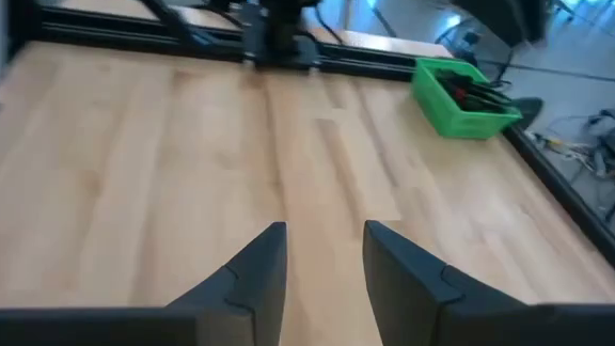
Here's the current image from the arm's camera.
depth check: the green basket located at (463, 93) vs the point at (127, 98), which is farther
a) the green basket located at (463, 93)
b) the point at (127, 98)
a) the green basket located at (463, 93)
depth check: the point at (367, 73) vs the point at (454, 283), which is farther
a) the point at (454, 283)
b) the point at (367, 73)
b) the point at (367, 73)
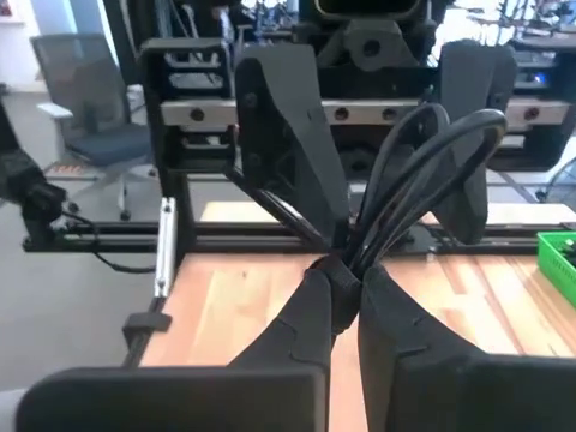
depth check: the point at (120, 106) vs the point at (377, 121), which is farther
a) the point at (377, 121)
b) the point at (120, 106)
b) the point at (120, 106)
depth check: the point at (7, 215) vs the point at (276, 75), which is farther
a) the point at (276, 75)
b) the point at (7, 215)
b) the point at (7, 215)
